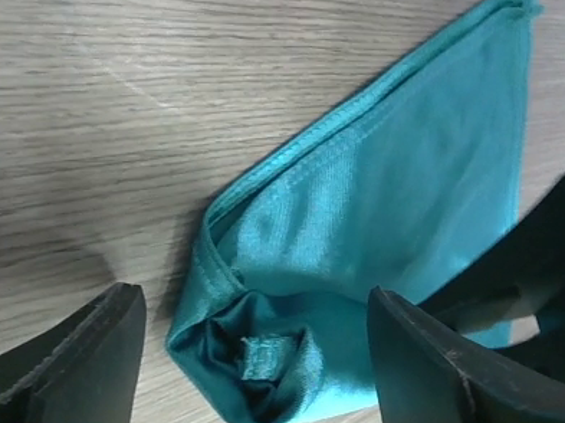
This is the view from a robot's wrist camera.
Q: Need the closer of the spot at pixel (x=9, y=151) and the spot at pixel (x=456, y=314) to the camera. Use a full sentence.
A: Comparing the spot at pixel (x=9, y=151) with the spot at pixel (x=456, y=314), the nearer to the camera is the spot at pixel (x=9, y=151).
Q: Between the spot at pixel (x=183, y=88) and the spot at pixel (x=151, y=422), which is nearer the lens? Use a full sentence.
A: Of the spot at pixel (x=151, y=422) and the spot at pixel (x=183, y=88), the lower depth value goes to the spot at pixel (x=183, y=88).
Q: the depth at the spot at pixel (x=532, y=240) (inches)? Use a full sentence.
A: The spot at pixel (x=532, y=240) has a depth from the camera of 7.5 in.
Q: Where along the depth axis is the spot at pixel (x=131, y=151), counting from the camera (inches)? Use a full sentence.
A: The distance from the camera to the spot at pixel (x=131, y=151) is 5.5 in.
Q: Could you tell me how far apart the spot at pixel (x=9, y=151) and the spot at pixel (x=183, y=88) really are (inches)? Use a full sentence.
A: The vector from the spot at pixel (x=9, y=151) to the spot at pixel (x=183, y=88) has a length of 1.8 in.
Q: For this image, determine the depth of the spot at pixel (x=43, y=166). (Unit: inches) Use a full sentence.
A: Relative to the camera, the spot at pixel (x=43, y=166) sits at a depth of 5.0 in.
